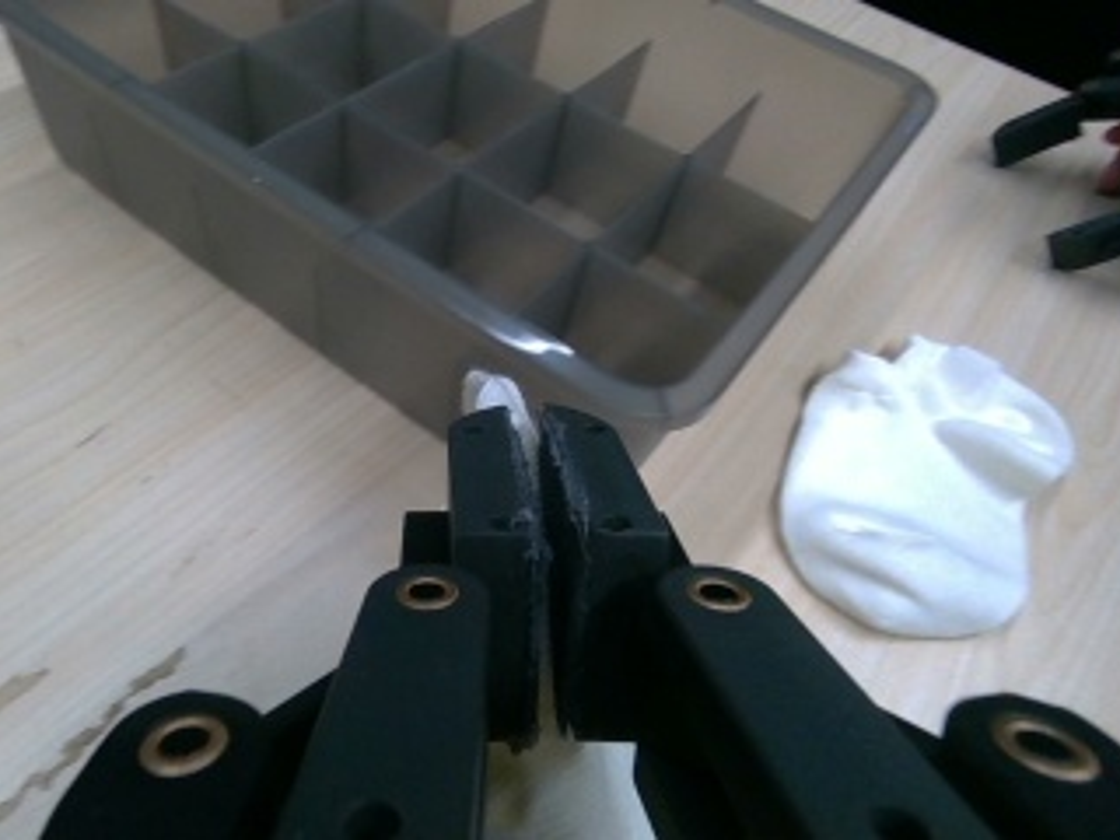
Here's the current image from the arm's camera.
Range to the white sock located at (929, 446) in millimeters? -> around 293 mm
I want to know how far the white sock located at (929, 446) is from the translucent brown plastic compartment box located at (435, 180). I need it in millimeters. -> around 216 mm
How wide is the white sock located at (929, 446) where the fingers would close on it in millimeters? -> around 86 mm
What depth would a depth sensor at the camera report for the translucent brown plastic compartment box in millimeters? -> around 290 mm
